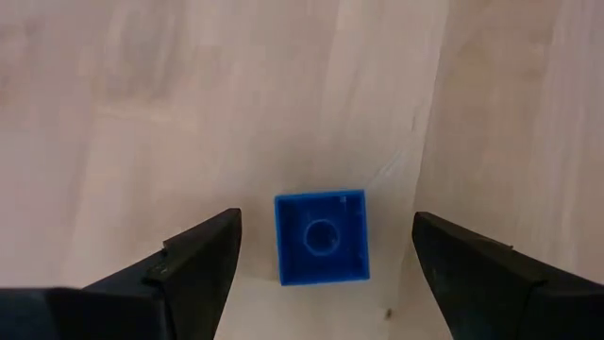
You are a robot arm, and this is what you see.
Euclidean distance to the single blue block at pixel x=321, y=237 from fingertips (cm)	0.6
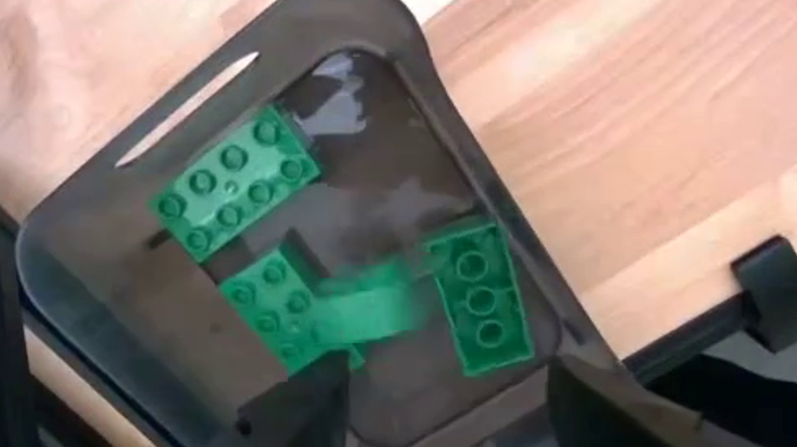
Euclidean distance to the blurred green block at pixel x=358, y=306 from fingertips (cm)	10.3
